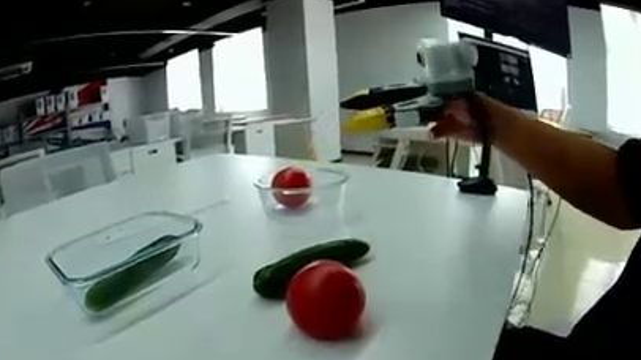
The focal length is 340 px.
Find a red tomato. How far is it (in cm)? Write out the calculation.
Location: (326, 297)
Edges: (286, 300), (363, 300)
Size in the image = 363 - 286 = 77 px
Real size ~ 6.7 cm
Depth = focal length * real size / size in the image = 340 * 6.7 / 77 = 29.6 cm
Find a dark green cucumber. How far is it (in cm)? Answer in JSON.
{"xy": [133, 277], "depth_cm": 32.9}
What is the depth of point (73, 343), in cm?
27.1
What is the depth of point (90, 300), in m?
0.30
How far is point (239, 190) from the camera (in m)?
0.78
